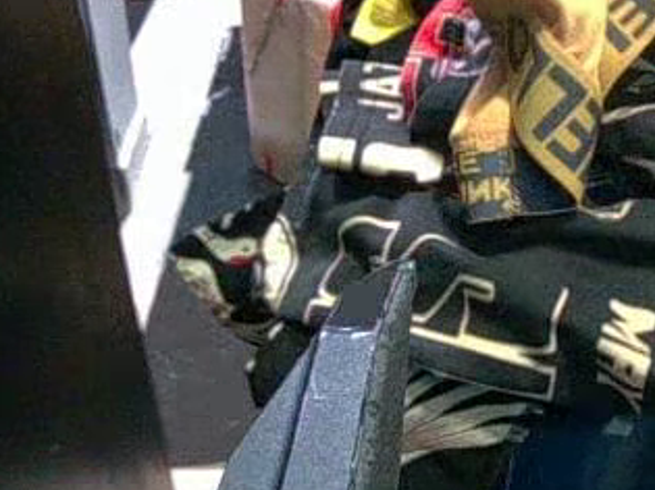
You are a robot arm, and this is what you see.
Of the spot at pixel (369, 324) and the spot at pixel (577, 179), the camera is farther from the spot at pixel (577, 179).
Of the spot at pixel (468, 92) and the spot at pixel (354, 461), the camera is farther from the spot at pixel (468, 92).
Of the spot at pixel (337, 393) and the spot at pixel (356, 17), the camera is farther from the spot at pixel (356, 17).
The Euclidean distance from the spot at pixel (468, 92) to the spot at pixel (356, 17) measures 13.8 centimeters.
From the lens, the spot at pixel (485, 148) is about 27.3 centimeters away.
